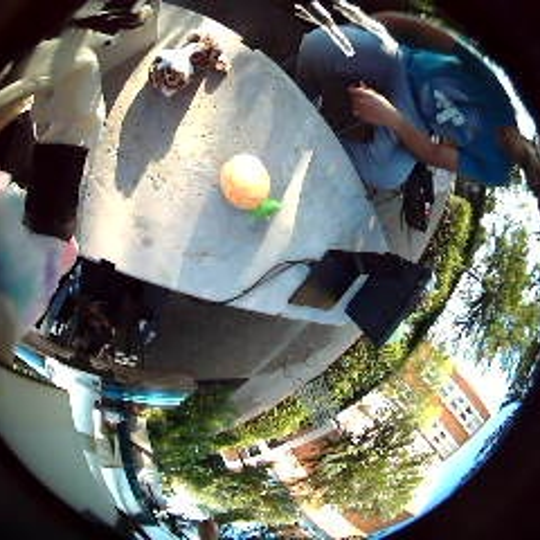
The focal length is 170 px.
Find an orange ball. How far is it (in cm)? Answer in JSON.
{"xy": [246, 183], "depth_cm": 27.6}
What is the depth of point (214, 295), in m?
0.48
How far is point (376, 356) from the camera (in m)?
3.03
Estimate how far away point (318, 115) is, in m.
0.35
